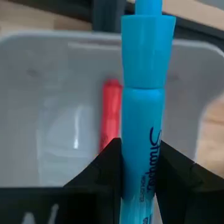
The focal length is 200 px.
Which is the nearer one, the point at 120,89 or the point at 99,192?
the point at 99,192

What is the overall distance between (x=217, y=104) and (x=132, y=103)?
0.169 metres

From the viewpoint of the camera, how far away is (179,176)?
6.5 cm

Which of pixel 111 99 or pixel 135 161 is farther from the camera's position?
pixel 111 99

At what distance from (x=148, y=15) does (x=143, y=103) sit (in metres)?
0.030

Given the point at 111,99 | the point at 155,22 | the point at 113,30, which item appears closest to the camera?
the point at 155,22

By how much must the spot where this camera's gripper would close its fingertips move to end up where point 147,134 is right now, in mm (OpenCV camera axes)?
(-1, -12, -34)

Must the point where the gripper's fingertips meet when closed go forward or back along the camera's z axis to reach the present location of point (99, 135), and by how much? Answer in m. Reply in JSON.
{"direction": "forward", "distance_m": 0.082}

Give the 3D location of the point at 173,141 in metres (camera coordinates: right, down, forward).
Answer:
(0.063, 0.030, 0.204)

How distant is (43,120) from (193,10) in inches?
6.47

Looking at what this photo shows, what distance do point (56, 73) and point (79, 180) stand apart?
0.127m

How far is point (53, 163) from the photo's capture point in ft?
0.637

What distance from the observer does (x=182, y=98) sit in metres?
0.188

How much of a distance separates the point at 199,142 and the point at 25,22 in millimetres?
202

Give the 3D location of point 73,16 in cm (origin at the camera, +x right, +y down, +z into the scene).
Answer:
(-3.2, -7.8, 16.5)

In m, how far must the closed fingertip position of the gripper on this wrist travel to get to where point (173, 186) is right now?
0.041

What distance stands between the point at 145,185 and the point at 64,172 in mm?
134

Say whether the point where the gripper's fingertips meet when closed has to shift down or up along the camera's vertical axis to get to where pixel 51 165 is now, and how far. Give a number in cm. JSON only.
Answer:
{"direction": "down", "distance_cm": 3.1}

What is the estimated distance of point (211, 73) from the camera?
136 mm

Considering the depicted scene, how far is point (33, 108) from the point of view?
180mm

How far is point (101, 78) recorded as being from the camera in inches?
7.04

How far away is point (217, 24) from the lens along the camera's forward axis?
0.587 ft

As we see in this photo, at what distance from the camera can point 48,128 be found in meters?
0.186

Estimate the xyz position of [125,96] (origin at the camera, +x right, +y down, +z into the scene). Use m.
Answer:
(0.005, -0.006, 0.076)

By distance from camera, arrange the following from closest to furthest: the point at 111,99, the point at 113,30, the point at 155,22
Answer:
the point at 155,22 → the point at 113,30 → the point at 111,99

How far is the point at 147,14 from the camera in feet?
0.223

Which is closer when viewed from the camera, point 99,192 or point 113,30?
point 99,192
